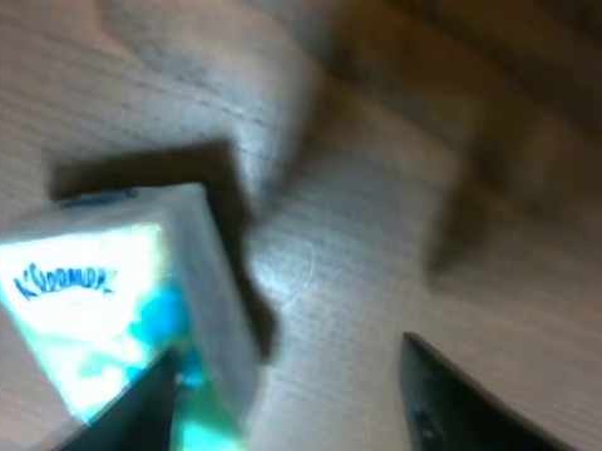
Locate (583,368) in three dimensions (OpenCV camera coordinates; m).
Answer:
(0.078, 0.040, 0.116)

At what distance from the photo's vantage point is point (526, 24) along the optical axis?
0.252 feet

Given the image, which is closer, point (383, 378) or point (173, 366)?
point (173, 366)

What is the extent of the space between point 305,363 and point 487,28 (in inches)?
4.03

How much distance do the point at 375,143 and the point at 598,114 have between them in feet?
0.142

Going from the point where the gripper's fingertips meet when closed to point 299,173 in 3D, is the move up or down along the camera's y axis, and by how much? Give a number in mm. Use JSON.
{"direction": "up", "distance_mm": 47}

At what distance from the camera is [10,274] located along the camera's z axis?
0.086 meters

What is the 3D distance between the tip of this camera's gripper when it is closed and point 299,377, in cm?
4.2

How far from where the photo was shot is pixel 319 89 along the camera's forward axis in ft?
0.286

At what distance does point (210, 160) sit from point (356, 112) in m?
0.037

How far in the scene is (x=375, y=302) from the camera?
4.49 inches

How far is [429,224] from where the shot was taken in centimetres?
10.0

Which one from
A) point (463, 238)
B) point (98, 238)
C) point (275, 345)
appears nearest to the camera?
point (98, 238)

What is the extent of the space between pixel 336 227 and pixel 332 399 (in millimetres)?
66

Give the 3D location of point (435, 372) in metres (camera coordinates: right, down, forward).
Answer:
(0.024, 0.027, 0.076)

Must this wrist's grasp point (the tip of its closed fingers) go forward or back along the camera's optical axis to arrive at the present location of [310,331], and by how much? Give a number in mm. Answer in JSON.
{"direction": "forward", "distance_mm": 28}

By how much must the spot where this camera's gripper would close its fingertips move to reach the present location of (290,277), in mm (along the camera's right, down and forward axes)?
(2, -20, 19)

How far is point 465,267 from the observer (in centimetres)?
10.5

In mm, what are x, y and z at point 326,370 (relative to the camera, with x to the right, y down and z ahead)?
(8, 46, 130)

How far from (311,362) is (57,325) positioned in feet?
0.243

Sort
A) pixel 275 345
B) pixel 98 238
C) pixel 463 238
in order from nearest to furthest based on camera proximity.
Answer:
pixel 98 238
pixel 463 238
pixel 275 345

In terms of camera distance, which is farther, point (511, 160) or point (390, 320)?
point (390, 320)

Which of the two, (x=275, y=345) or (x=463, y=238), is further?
(x=275, y=345)

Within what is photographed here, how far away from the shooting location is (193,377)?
0.299 ft

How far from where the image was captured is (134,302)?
0.277ft

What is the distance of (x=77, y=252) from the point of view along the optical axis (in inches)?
3.22

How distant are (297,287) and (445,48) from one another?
69 millimetres
